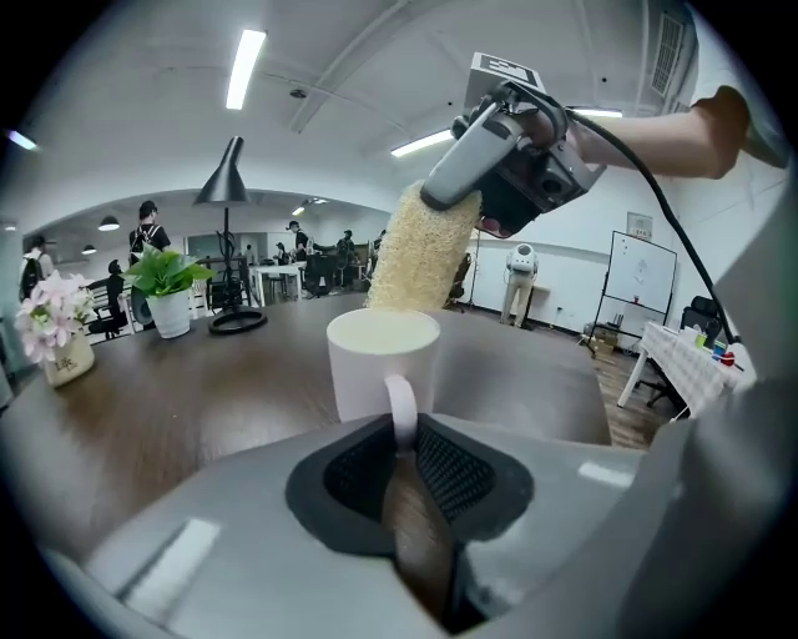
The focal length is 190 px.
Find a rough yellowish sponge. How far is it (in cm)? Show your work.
Location: (422, 250)
Edges: (387, 235), (458, 263)
Size in pixels = √((458 - 387)² + (263 - 235)²) = 76 px
Real size ≈ 4.9 cm
Distance = focal length · real size / size in pixels = 190 · 4.9 / 76 = 12.3 cm
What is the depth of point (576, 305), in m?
2.46
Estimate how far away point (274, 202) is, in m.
3.37
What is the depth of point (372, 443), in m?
0.08
